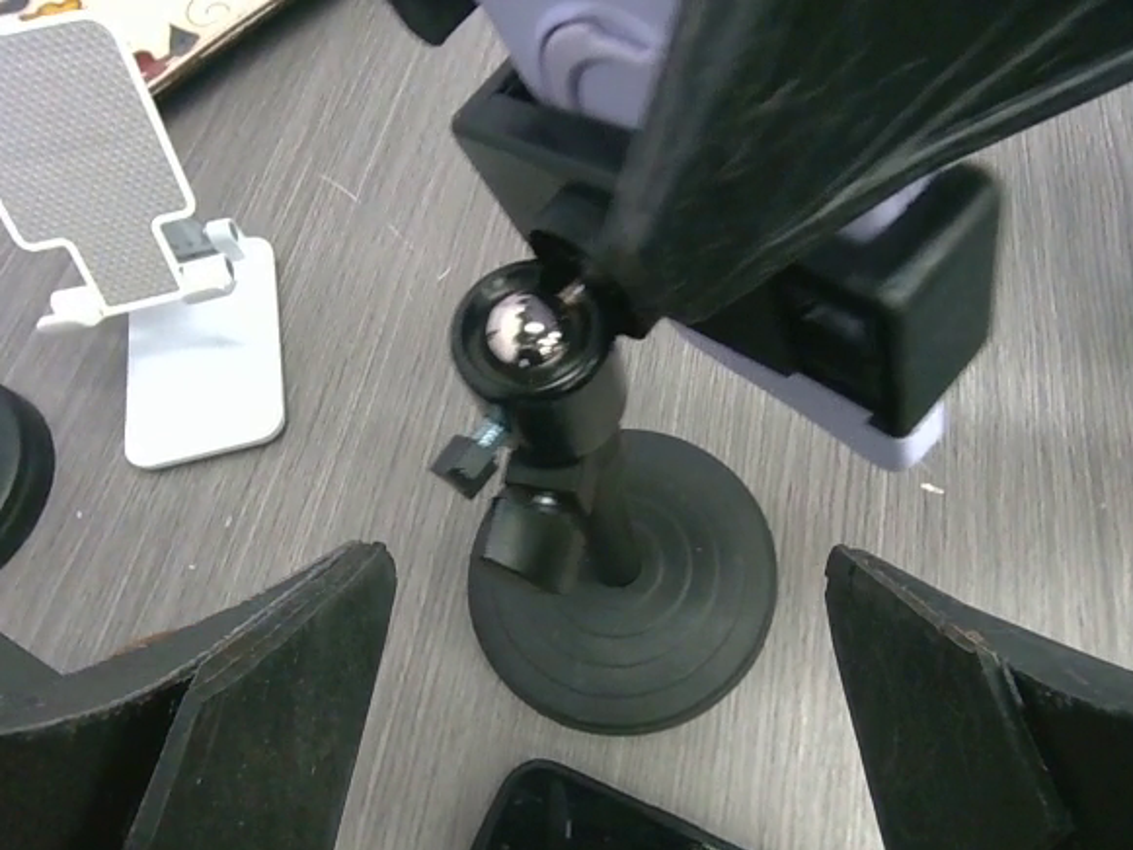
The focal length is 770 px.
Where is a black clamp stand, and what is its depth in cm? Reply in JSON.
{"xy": [621, 574], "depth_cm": 26.0}
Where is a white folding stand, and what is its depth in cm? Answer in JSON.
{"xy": [92, 180], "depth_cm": 26.8}
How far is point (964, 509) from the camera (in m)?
0.294
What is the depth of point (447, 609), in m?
0.285
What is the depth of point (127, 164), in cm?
26.8
